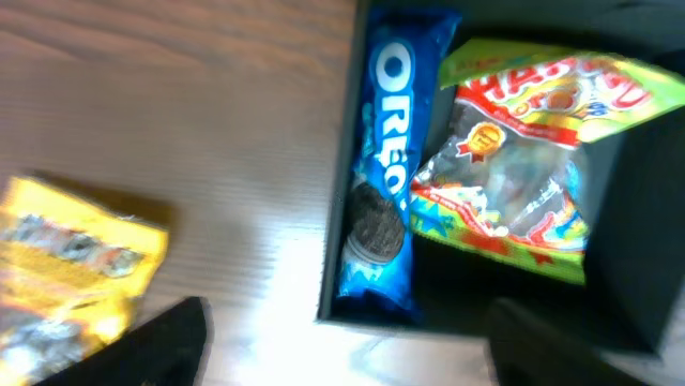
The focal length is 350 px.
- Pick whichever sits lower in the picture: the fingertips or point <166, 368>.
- Point <166, 368>.
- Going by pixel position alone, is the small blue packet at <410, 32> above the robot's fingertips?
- Yes.
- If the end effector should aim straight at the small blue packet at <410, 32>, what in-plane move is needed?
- Right 37 mm; up 68 mm.
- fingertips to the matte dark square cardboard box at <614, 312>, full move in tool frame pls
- Right 177 mm; down 97 mm; forward 98 mm.
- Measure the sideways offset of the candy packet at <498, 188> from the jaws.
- Right 96 mm.
